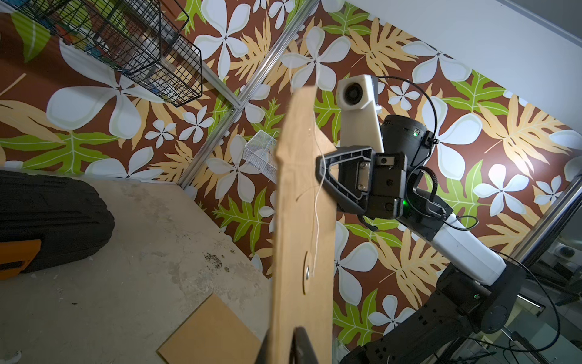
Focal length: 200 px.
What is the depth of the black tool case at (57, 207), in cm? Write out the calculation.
Physical span: about 13.7 cm
Edges: (57, 176), (57, 265)
Span in the image = 265 - 176 = 89 px
Distance = focal length * physical span / span in the image = 200 * 13.7 / 89 = 30.8 cm
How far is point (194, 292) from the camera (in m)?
0.435
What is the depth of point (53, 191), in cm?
31.5
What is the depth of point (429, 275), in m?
0.631
